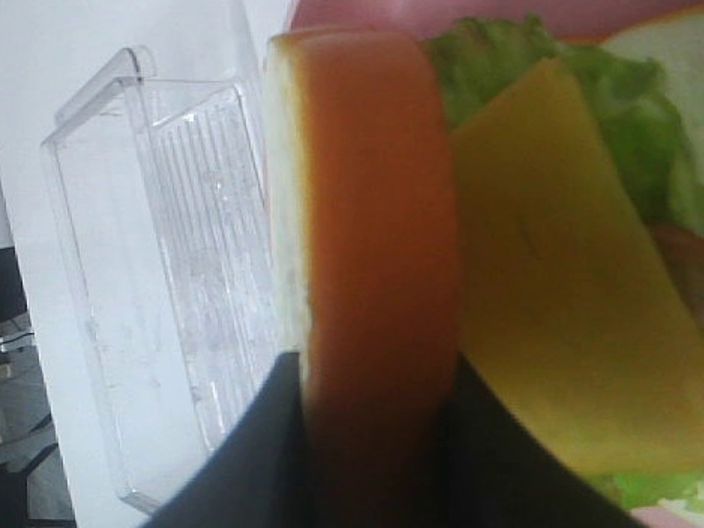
1. Estimate depth: the point at [694, 87].
Options: 13.2cm | 27.1cm
13.2cm
2. What is the distance between the camera and the point at [569, 134]?
Options: 6.6cm | 9.9cm | 14.8cm | 22.1cm
14.8cm
3. The point at [392, 441] — depth?
Options: 4.5cm | 9.5cm
9.5cm
4. From where this photo was taken, how far away is the point at [69, 81]?
Options: 29.2cm | 11.1cm | 47.4cm | 18.0cm
47.4cm
5. Looking at this photo, is the point at [656, 20] or the point at [93, 227] farther from where the picture was taken?
Options: the point at [656, 20] | the point at [93, 227]
the point at [93, 227]
6. What's the distance to the point at [386, 188] from the camera position?
Options: 9.0cm | 18.5cm
9.0cm
7. How much is the distance from the point at [569, 134] to the point at [386, 188]?
Options: 15.3cm | 32.5cm | 7.2cm | 3.4cm
7.2cm
